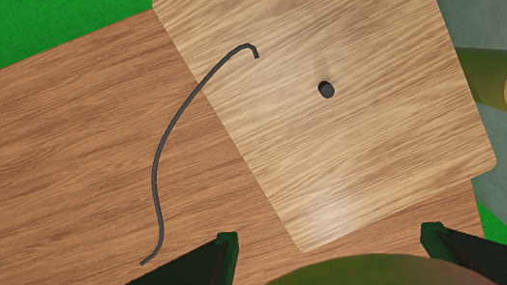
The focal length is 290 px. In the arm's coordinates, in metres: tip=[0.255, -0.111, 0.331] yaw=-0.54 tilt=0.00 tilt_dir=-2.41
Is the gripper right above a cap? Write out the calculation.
Cap: at (326, 89)
Where the gripper would land: (296, 93)
Error right in the image ≈ 0.037 m
Error up in the image ≈ 0.010 m
Image right, in the arm's axes = (cos(yaw), sin(yaw)) = (cos(-0.54), sin(-0.54)) = (0.858, -0.514)
Image up, in the arm's axes = (-sin(yaw), cos(yaw)) = (0.514, 0.858)
Move = error right × image right + error up × image up = 0.037 × (0.858, -0.514) + 0.010 × (0.514, 0.858) = (0.037, -0.010) m
Goal = tip + move = (0.255, -0.111) + (0.037, -0.010) = (0.292, -0.121) m
Distance to move = √(0.037² + (-0.010)²) = 0.038 m
Lined up (within 0.02 m)? 0.038 ≥ 0.02, so no
